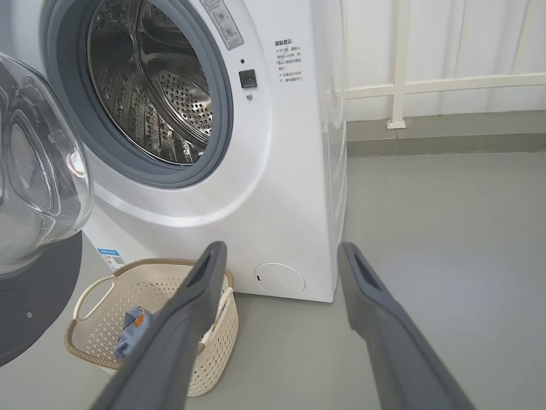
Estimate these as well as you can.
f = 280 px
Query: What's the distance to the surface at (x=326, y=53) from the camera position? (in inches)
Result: 14.9 inches
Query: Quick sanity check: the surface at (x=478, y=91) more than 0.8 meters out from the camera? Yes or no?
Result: Yes
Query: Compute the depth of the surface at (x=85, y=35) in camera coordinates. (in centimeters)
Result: 45.9 centimeters
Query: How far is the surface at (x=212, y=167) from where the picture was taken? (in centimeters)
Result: 46.7 centimeters
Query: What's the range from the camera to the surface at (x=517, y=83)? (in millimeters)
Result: 897 millimeters
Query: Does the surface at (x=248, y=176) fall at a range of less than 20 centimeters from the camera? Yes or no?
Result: No
